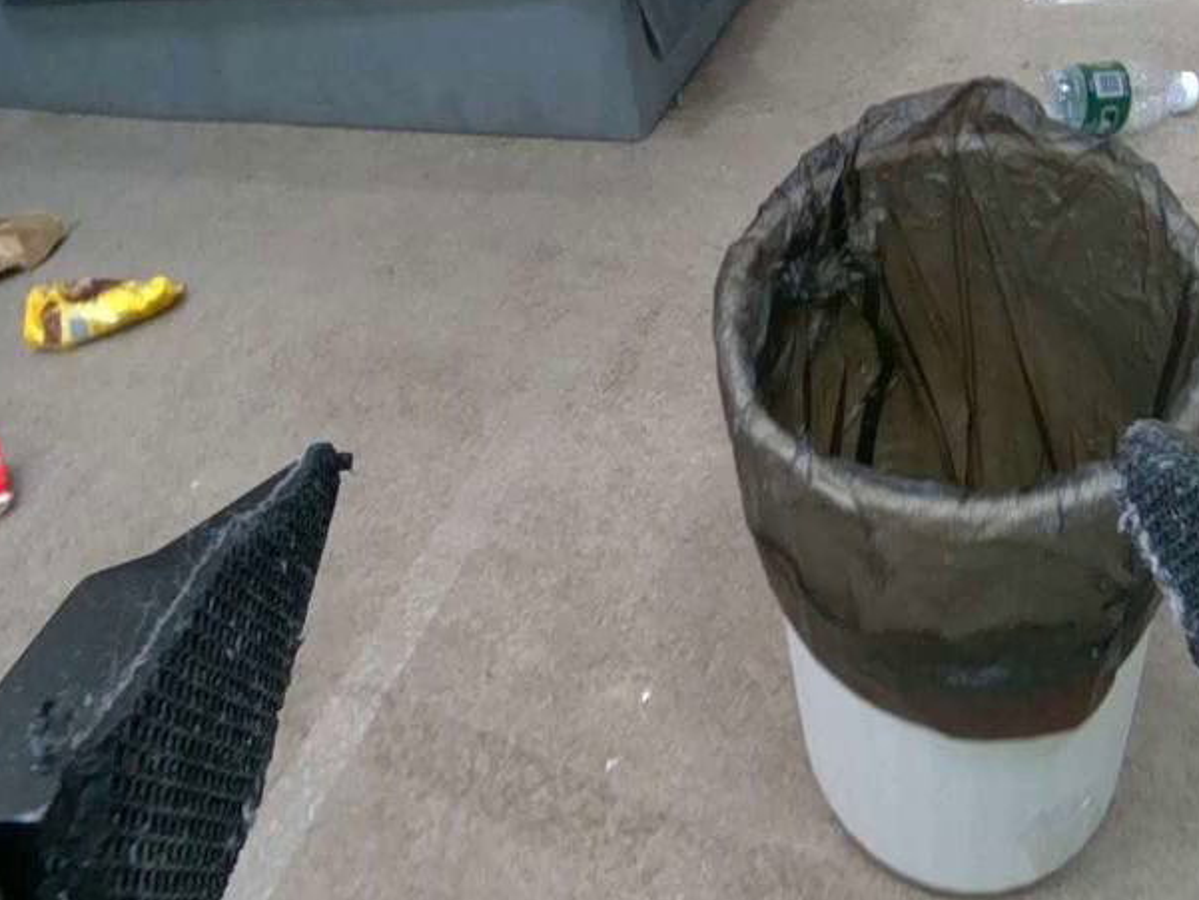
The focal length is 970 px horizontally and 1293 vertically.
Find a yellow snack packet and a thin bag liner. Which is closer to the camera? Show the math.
Yellow snack packet: pixel (76, 310), depth ~ 108.5 cm
Thin bag liner: pixel (968, 290), depth ~ 55.8 cm
Comparison: 55.8 < 108.5
Closer to the camera: thin bag liner
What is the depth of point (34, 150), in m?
1.480
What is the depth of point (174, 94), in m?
1.455
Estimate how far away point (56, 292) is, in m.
1.102
